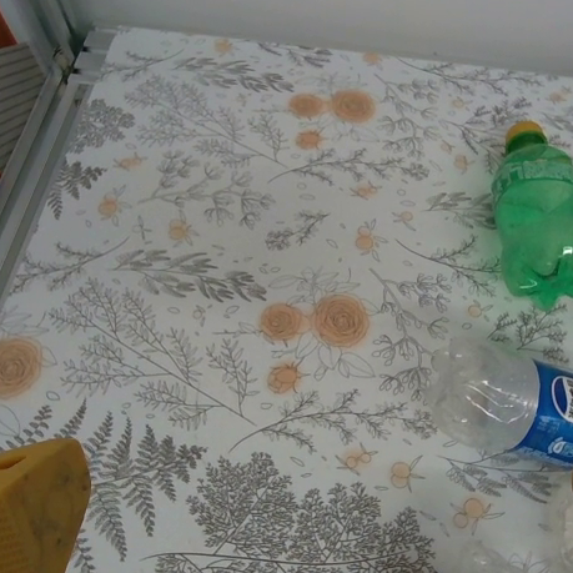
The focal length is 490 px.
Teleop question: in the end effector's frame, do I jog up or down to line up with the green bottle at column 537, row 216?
down

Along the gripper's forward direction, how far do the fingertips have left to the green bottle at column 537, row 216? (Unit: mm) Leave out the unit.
242

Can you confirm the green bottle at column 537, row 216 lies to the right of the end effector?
yes

